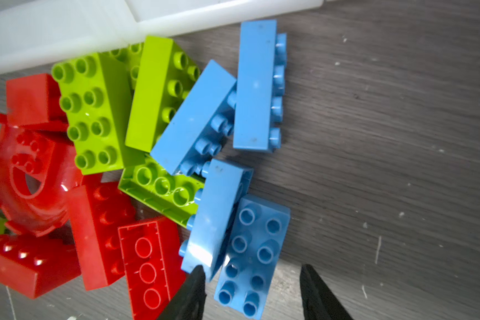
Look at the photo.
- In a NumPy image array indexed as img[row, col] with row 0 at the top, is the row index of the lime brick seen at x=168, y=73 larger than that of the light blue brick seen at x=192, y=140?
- No
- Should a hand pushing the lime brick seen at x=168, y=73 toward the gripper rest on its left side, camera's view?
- Yes
